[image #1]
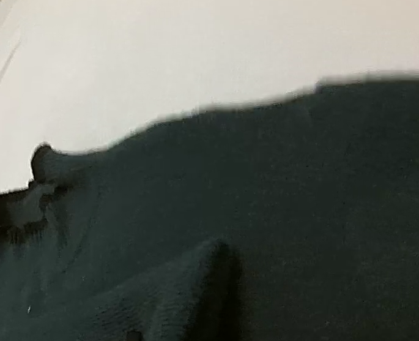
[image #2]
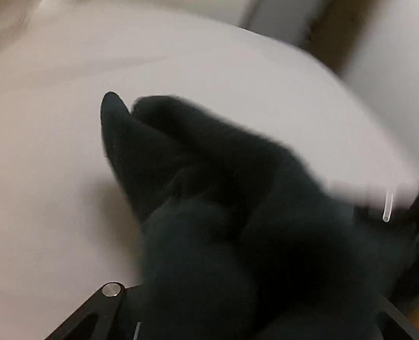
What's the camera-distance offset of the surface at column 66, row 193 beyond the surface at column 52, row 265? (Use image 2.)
Around 0.051 m, I think.
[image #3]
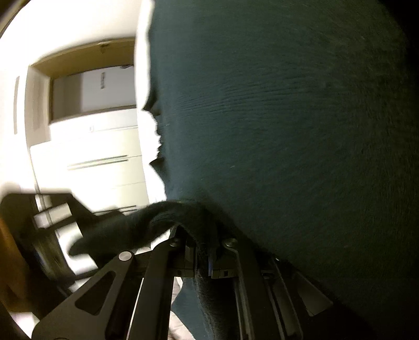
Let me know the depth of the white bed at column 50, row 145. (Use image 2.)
I'd estimate 0.235 m.
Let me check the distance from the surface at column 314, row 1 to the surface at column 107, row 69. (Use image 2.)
That's roughly 3.729 m.
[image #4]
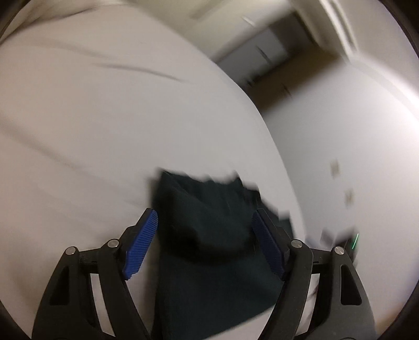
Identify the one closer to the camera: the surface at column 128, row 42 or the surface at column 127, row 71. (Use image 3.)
The surface at column 128, row 42 sits closer.
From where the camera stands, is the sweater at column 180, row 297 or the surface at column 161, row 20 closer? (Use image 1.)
The sweater at column 180, row 297 sits closer.
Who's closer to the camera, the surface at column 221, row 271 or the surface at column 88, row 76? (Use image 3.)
The surface at column 221, row 271 is the nearer one.
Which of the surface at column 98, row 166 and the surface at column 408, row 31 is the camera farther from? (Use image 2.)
The surface at column 408, row 31 sits farther back.
